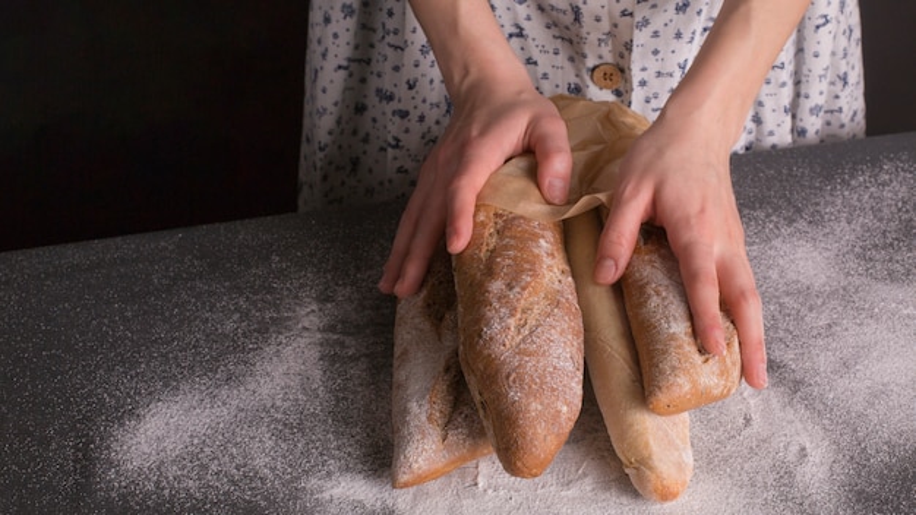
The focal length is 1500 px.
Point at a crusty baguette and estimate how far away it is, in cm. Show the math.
Location: (622, 381)
Edge pixels: (569, 220), (669, 498)
Size in the image = sqrt((669 - 569)^2 + (498 - 220)^2) = 295 px
True size: about 18.6 cm
Depth = focal length * true size / size in the image = 1500 * 18.6 / 295 = 94.6 cm
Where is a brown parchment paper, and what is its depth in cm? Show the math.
Location: (587, 161)
Edge pixels: (502, 208), (638, 114)
Size in the image = sqrt((638 - 502)^2 + (208 - 114)^2) = 165 px
True size: about 11.8 cm
Depth = focal length * true size / size in the image = 1500 * 11.8 / 165 = 107.3 cm
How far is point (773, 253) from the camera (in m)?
1.13
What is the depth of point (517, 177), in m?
1.03
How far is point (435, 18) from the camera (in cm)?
114.2
